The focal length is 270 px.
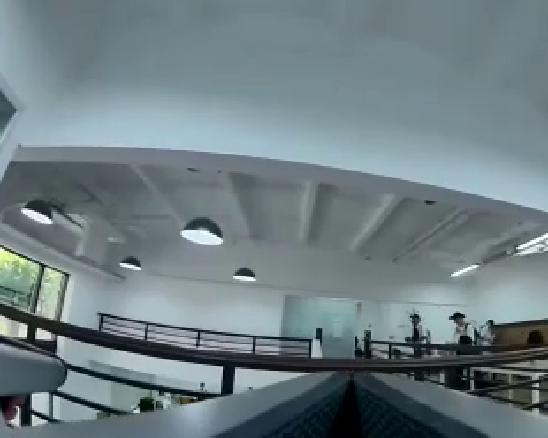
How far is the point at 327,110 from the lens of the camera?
186.3 cm

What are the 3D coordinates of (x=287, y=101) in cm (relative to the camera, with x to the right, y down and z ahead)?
(6.9, -85.3, 189.6)

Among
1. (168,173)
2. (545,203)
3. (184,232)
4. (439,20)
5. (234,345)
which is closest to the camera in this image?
(545,203)

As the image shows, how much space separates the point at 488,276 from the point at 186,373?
8.739 metres

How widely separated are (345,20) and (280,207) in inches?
155.84

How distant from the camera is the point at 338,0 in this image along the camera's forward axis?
80.20 inches

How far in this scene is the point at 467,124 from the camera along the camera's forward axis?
1854 mm

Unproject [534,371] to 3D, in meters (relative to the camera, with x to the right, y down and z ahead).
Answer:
(2.355, 1.455, 1.464)

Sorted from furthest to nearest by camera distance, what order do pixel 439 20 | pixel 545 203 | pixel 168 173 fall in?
1. pixel 168 173
2. pixel 439 20
3. pixel 545 203

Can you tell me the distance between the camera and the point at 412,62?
213.3cm

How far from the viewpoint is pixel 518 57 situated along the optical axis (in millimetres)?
1719

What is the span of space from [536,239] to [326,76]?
5.084 meters

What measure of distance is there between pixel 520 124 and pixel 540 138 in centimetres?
28.4

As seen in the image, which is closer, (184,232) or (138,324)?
(184,232)

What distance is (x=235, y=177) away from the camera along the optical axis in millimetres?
4882

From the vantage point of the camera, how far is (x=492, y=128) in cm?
185.1

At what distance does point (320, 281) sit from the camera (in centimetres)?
690.2

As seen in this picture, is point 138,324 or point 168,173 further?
point 138,324

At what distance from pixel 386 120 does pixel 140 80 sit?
1954 mm

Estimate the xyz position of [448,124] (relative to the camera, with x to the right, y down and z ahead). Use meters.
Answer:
(1.392, -0.833, 1.844)

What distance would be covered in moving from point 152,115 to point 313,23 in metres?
1.719

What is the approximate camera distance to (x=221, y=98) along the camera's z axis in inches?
75.65

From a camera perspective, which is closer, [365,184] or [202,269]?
[365,184]
